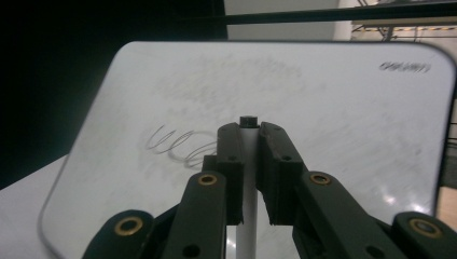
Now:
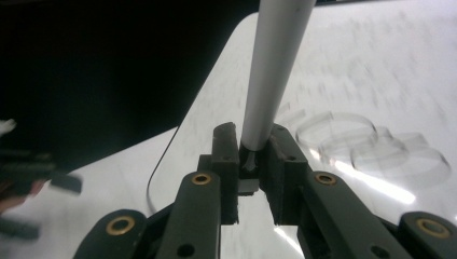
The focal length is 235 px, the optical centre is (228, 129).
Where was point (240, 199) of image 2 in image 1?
hidden
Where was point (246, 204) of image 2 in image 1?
hidden
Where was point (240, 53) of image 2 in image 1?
[122, 79]
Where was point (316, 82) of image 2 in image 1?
[181, 106]
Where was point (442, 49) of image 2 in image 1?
[251, 81]
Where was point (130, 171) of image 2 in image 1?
[17, 209]
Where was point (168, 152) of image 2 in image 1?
[60, 182]
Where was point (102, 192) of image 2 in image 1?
out of view
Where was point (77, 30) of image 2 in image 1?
out of view
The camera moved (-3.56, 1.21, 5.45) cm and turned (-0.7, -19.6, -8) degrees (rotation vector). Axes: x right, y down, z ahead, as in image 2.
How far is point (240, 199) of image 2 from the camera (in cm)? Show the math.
Match in image 1: hidden, so can't triangulate
Depth ≈ 21.5 cm
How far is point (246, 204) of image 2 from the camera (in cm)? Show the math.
Match in image 1: hidden, so can't triangulate
Depth ≈ 20.8 cm
